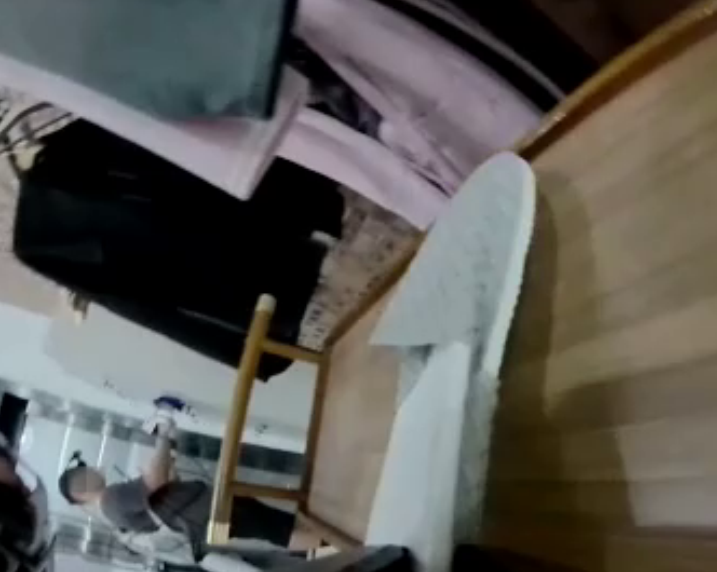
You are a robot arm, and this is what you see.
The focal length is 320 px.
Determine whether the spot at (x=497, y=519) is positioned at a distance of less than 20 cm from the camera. yes
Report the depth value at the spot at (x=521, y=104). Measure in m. 0.279 m
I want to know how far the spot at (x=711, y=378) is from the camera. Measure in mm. 62 mm
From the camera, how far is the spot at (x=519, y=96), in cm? 28.0 cm
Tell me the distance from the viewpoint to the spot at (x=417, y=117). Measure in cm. 33.3 cm
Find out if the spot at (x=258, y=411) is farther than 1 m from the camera yes
